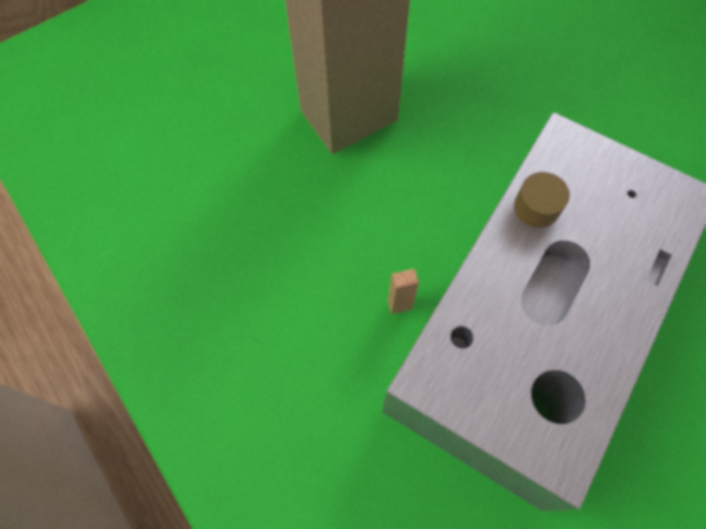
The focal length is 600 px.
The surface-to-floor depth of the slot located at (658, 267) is 0.8 centimetres.
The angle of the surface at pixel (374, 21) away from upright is 0 degrees.
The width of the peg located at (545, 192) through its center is 2.8 centimetres.
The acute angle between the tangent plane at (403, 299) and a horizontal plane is 90 degrees.
